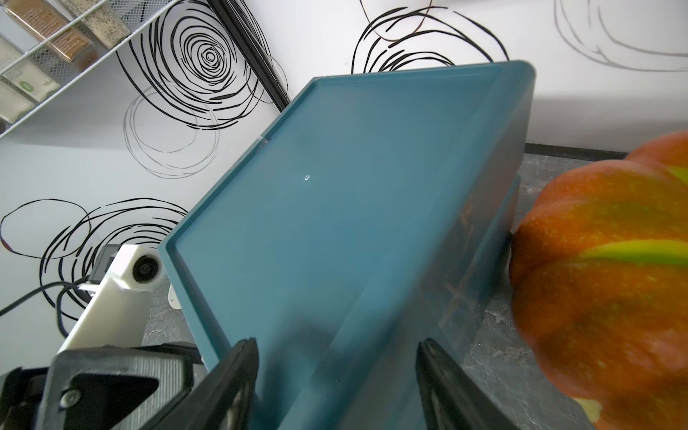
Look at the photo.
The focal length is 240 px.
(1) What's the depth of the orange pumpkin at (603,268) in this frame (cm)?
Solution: 14.6 cm
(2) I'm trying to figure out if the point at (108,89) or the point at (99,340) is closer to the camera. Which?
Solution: the point at (99,340)
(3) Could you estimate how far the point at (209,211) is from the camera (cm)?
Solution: 19.0 cm
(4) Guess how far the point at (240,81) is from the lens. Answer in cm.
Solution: 64.8 cm
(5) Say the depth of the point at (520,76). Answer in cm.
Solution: 12.1 cm
